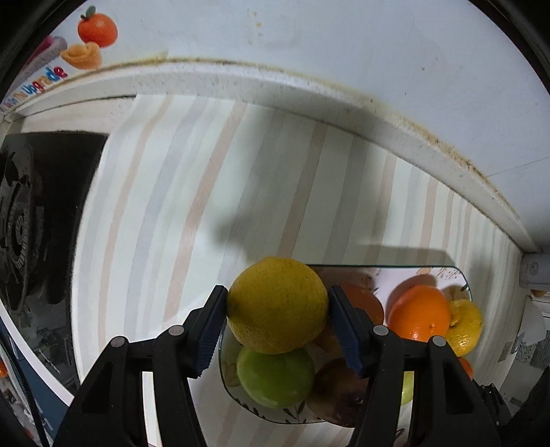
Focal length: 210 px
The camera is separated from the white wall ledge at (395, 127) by 15.1 cm.
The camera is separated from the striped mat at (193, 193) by 17.3 cm.
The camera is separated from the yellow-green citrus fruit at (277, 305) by 9.6 cm.
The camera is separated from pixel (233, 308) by 10.4 cm.
